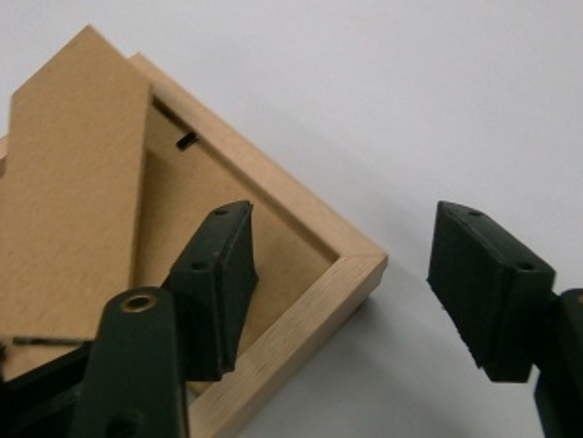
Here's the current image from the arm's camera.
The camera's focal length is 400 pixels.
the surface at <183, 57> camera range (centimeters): 19
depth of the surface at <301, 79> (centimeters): 18
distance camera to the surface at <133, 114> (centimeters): 12
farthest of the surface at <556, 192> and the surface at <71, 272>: surface at <556, 192>
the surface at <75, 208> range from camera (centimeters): 11
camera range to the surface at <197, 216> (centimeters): 12
